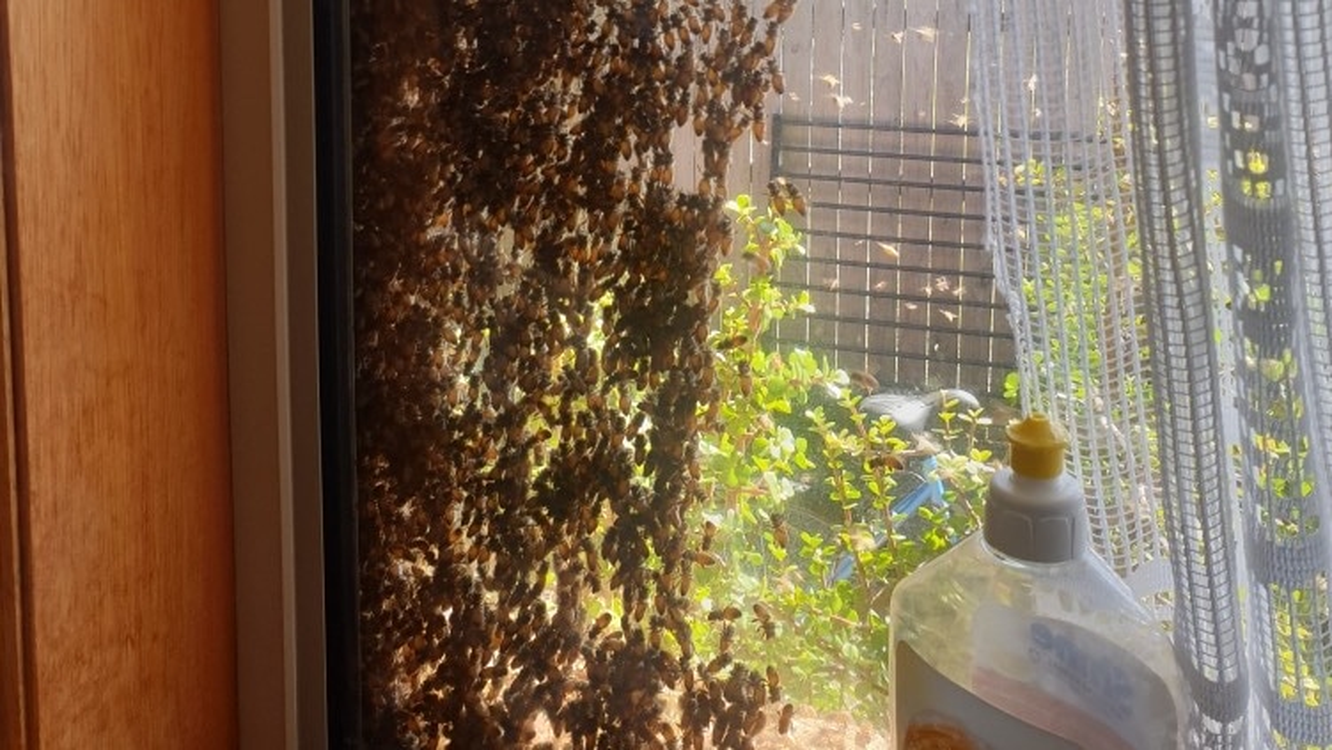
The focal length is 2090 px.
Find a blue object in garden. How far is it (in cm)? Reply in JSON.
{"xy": [898, 509], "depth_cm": 326.7}
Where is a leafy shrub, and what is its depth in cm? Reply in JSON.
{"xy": [813, 493], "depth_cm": 333.5}
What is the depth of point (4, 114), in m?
3.108
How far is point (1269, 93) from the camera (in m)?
2.578
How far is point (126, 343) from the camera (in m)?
3.372
